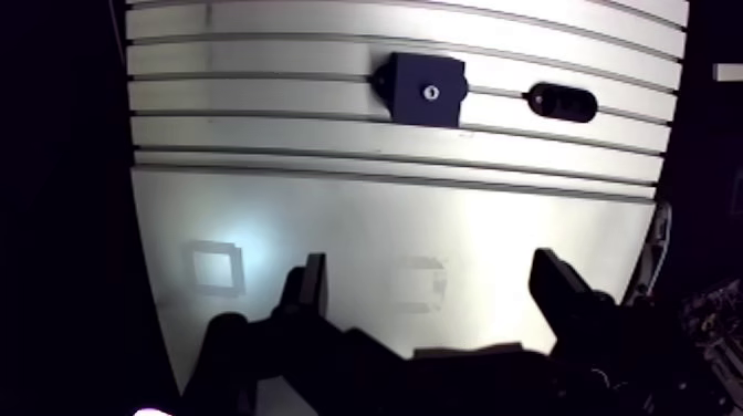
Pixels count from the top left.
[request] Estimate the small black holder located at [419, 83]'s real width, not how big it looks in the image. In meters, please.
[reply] Best guess: 0.075 meters.
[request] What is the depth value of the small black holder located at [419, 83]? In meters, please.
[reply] I'd say 0.436 meters.
